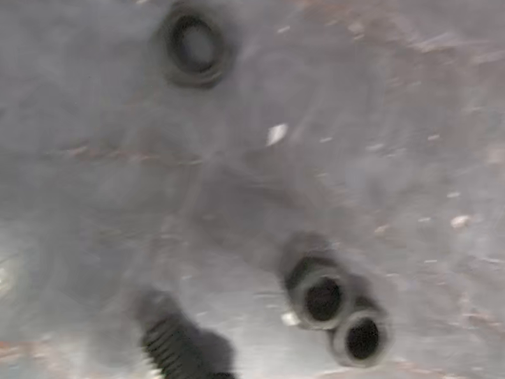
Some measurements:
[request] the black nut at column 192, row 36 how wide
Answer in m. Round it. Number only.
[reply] 0.02
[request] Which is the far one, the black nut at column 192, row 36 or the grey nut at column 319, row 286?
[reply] grey nut
